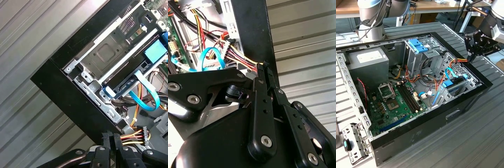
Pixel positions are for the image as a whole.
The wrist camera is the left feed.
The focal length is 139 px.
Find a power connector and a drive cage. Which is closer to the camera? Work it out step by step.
Power connector: pixel (141, 134), depth: about 18.2 cm
Drive cage: pixel (107, 56), depth: about 34.0 cm
Compare the depths: 18.2 < 34.0
Closer: power connector
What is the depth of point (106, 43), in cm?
33.6
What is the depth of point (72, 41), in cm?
16.4
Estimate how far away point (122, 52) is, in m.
0.339
